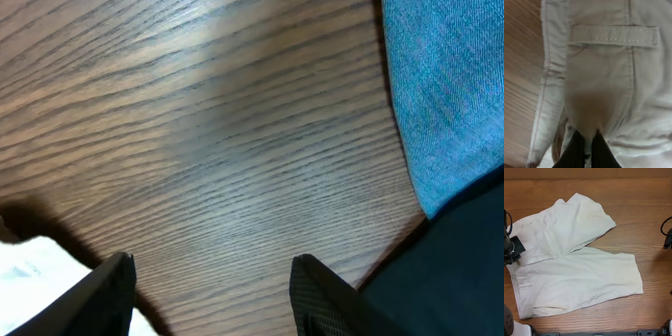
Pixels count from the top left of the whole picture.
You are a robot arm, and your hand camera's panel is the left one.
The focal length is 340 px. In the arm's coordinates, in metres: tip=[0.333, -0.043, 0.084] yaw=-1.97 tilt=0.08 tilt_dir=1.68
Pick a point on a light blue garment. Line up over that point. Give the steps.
Light blue garment: at (464, 65)
Spot straight below the gripper: (225, 134)
Gap right in the picture ≈ 0.099 m
Gap up in the picture ≈ 0.042 m
Picture right, in the arm's axes = (cos(yaw), sin(yaw)) = (cos(-1.97), sin(-1.97)) = (-0.389, -0.921)
Picture up, in the arm's axes = (-sin(yaw), cos(yaw)) = (0.921, -0.389)
Move = gap right · picture right + gap up · picture up = 0.099 · (-0.389, -0.921) + 0.042 · (0.921, -0.389) = (0.000, -0.108) m
New position = tip + move = (0.333, -0.043) + (0.000, -0.108) = (0.333, -0.151) m
Distance to move = √(0.000² + (-0.108)²) = 0.108 m
Lined up before the move (within 0.02 m)? 0.108 ≥ 0.02, so no
